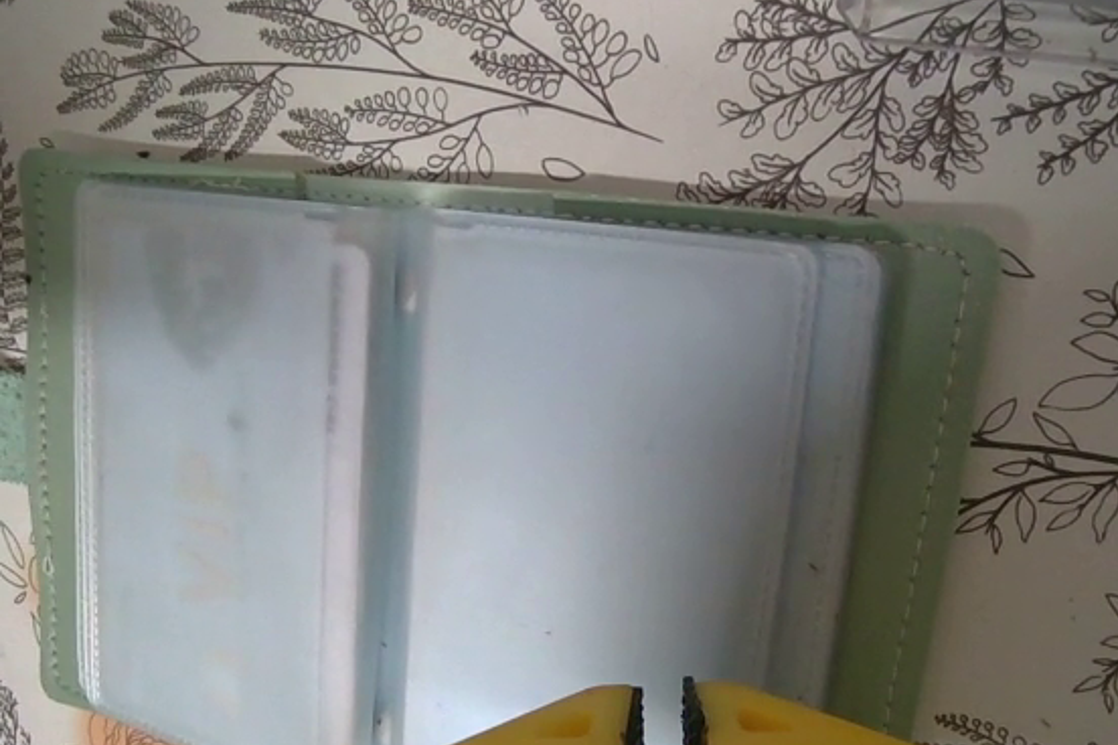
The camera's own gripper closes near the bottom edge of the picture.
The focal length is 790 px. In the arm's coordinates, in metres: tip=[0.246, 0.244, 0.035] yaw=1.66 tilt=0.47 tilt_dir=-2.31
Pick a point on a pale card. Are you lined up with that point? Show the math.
Pale card: at (205, 482)
Where the gripper would land: (703, 662)
Gap right in the picture ≈ -0.086 m
Gap up in the picture ≈ 0.023 m
Picture right, in the arm's axes = (cos(yaw), sin(yaw)) = (cos(1.66), sin(1.66)) = (-0.089, 0.996)
Picture up, in the arm's axes = (-sin(yaw), cos(yaw)) = (-0.996, -0.089)
Move = gap right × picture right + gap up × picture up = -0.086 × (-0.089, 0.996) + 0.023 × (-0.996, -0.089) = (-0.015, -0.088) m
Target = tip + move = (0.246, 0.244) + (-0.015, -0.088) = (0.231, 0.156) m
Length of the move = √((-0.015)² + (-0.088)²) = 0.089 m
Lined up (within 0.02 m)? 0.089 ≥ 0.02, so no
